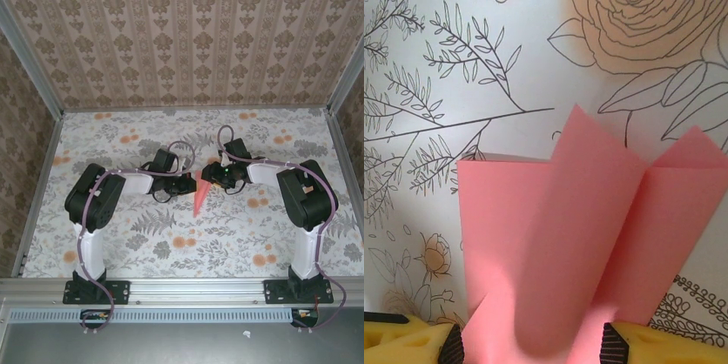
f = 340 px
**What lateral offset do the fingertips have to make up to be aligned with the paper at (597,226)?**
1.6 cm right

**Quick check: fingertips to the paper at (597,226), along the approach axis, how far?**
0.7 cm

